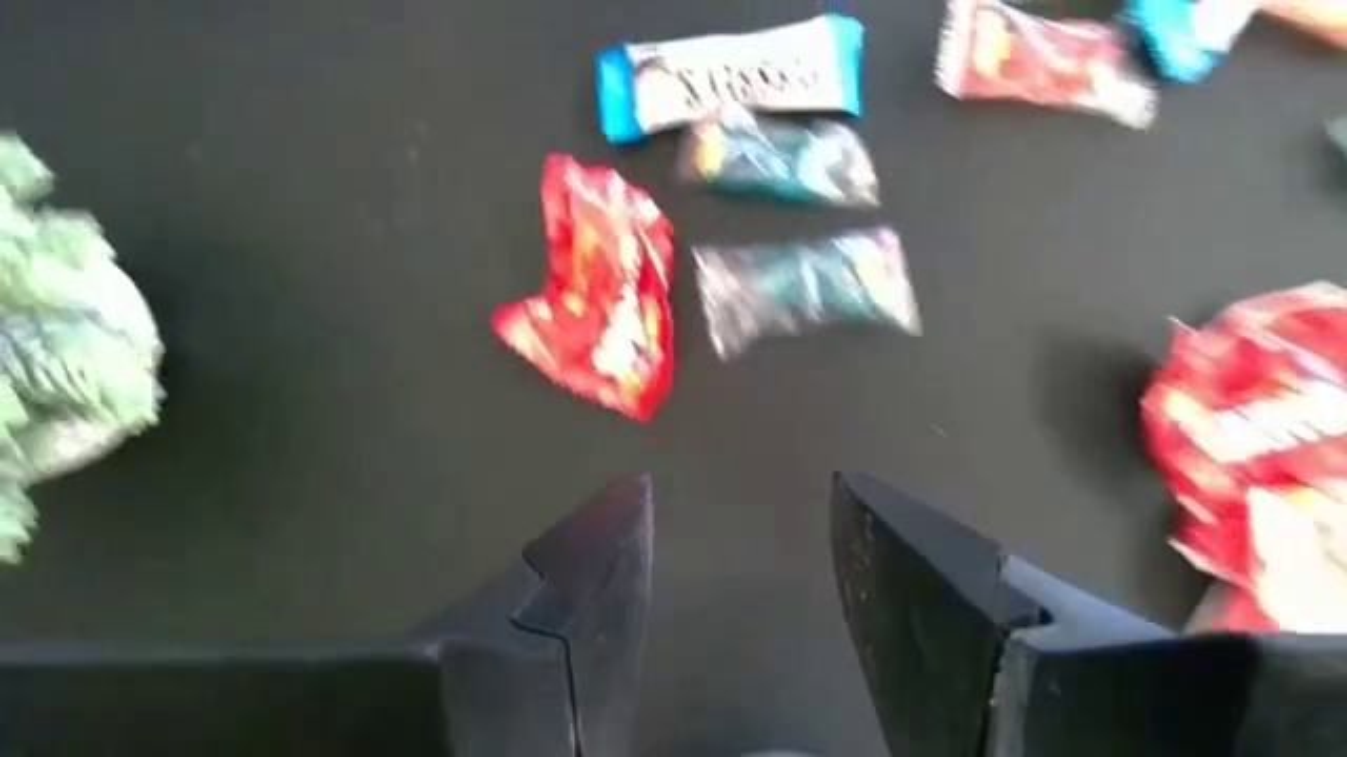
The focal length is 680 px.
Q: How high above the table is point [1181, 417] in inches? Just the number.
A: 0.9
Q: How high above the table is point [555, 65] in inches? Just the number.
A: 0.0
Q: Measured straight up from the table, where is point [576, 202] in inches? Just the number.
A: 0.7
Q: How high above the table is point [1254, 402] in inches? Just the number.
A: 0.7
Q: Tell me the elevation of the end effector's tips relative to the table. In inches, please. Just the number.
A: 5.6
